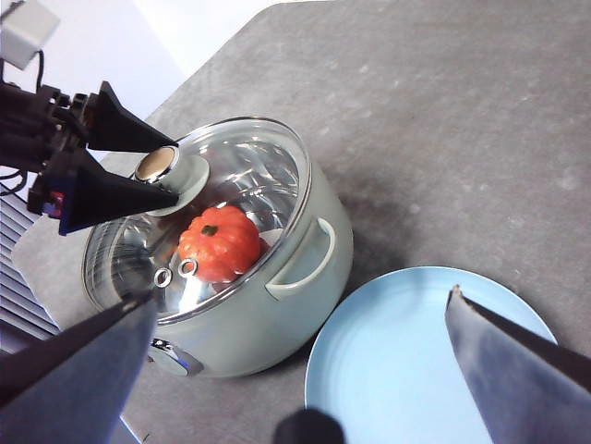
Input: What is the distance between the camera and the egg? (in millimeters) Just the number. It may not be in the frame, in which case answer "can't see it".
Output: can't see it
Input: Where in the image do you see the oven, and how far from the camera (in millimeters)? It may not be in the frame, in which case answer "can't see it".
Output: can't see it
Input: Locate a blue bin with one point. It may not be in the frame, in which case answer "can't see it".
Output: can't see it
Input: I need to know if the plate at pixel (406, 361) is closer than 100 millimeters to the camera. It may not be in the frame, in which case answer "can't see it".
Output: Yes
